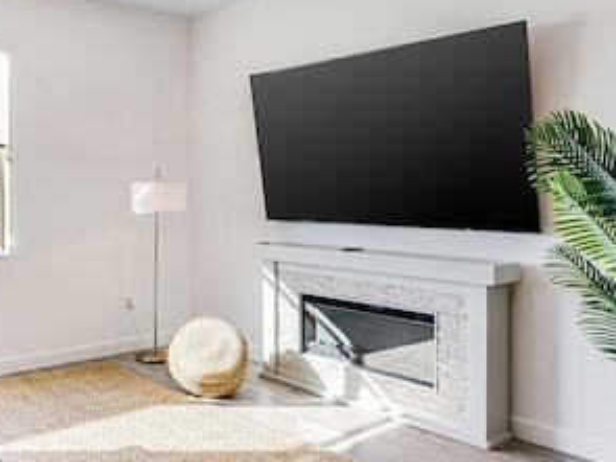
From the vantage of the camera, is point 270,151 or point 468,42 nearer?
point 468,42

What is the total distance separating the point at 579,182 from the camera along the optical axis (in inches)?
120

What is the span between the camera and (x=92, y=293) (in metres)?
4.77

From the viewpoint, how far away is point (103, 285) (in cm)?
483

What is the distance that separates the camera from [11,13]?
4168 millimetres

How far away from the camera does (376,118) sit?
157 inches

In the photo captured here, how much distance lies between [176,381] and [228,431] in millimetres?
755

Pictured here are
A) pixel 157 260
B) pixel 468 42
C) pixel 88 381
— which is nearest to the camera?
pixel 468 42

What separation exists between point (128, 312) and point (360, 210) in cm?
199

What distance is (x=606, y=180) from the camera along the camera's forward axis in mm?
3057

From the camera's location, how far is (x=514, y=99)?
11.4ft

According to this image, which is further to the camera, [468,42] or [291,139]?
[291,139]

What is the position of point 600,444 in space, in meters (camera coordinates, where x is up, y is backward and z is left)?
(-0.97, -3.51, -1.29)

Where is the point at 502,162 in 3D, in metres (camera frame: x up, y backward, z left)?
(0.35, -3.60, -0.93)

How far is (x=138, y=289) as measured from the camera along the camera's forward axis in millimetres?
5072

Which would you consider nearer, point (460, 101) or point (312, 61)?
point (460, 101)

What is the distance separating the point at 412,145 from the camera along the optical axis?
3878 mm

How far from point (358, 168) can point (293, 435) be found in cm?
158

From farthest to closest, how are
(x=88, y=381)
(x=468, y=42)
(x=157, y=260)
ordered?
(x=157, y=260)
(x=88, y=381)
(x=468, y=42)

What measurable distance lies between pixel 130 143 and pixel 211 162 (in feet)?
2.17

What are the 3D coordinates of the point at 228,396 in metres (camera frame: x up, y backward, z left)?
(-0.99, -4.10, 0.49)

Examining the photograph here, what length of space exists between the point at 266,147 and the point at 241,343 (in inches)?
53.4

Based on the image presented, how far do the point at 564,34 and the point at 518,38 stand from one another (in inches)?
9.7
